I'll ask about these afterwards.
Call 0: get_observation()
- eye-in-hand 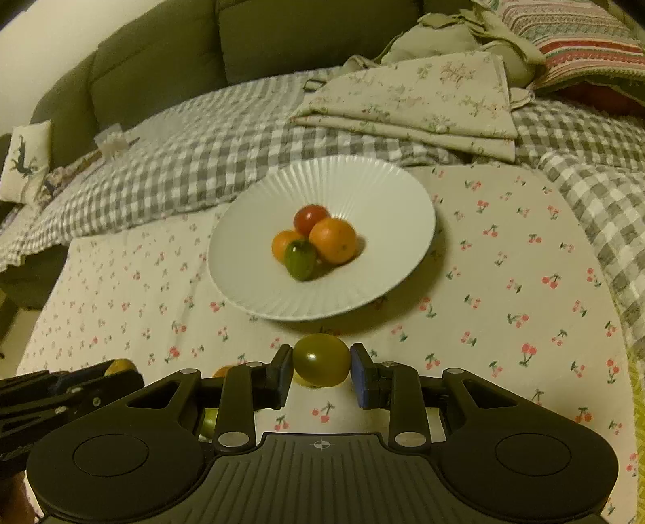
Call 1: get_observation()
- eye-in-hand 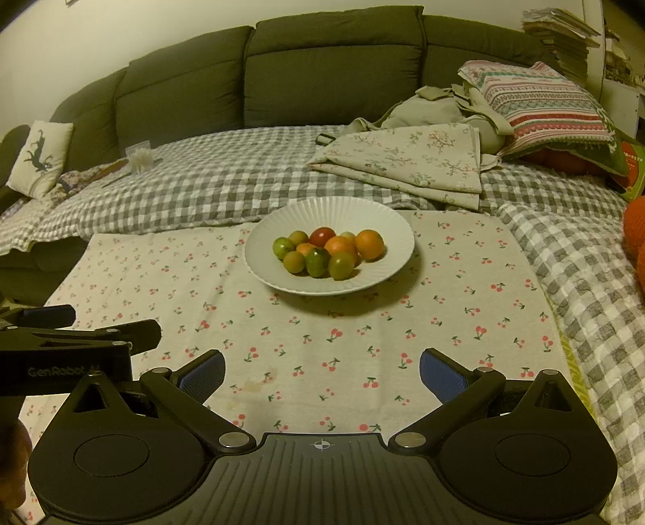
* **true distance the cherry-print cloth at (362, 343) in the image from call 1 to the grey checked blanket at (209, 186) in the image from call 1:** 0.399 m
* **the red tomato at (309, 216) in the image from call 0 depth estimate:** 0.284 m
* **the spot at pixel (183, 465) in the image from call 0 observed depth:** 0.043 m
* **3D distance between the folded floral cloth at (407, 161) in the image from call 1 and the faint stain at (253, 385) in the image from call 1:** 0.466 m
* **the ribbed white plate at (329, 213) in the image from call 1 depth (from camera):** 0.444 m
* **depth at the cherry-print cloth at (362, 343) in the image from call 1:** 0.295 m
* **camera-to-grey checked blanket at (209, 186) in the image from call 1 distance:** 0.504 m
